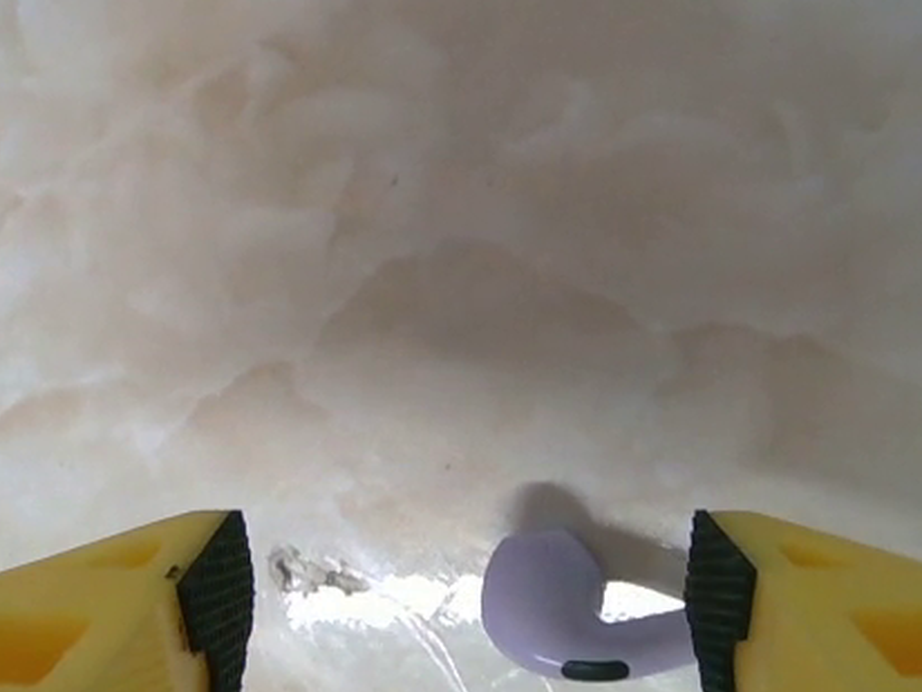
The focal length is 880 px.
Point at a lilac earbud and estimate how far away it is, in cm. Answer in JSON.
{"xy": [542, 592], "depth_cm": 10.6}
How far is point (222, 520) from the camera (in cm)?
8.6
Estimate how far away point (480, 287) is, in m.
0.112
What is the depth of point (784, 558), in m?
0.078
